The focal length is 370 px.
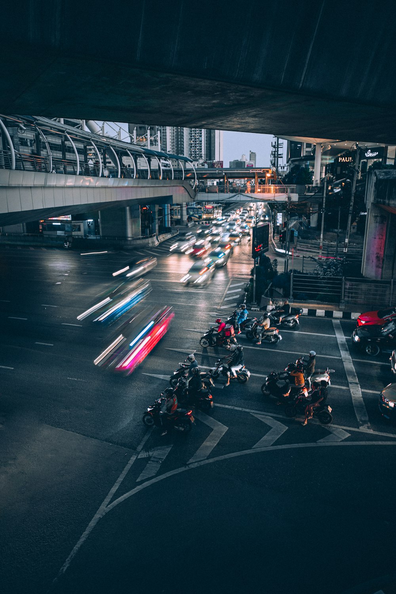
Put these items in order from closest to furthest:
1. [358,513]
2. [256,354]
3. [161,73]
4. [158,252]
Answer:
[161,73], [358,513], [256,354], [158,252]

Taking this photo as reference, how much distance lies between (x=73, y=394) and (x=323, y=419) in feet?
28.8

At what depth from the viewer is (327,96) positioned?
7.12 meters

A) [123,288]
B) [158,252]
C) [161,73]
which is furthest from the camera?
[158,252]

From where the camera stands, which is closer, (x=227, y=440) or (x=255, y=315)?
(x=227, y=440)

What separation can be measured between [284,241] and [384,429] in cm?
3784

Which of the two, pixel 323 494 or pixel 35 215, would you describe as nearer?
pixel 323 494

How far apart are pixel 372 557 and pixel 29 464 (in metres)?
8.55

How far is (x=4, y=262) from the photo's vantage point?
38.2 meters

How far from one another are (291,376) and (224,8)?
10.1m

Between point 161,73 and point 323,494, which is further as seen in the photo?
point 323,494

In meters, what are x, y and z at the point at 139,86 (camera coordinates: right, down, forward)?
(-1.09, -3.89, 6.77)

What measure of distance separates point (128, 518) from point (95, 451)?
8.83ft

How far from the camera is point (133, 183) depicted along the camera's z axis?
3569 cm

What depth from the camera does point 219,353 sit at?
17.0 meters

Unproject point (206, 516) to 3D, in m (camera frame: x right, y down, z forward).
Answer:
(0.20, 4.95, 8.26)

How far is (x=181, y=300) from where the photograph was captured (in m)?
25.3

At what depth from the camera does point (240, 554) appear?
7.35m

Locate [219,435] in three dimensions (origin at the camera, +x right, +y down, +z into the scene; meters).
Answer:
(0.67, 4.20, 11.12)

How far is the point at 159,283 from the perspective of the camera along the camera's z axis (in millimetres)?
30141

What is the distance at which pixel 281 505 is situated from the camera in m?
8.52

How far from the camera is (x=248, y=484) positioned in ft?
30.1

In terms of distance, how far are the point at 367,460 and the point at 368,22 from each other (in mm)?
10075
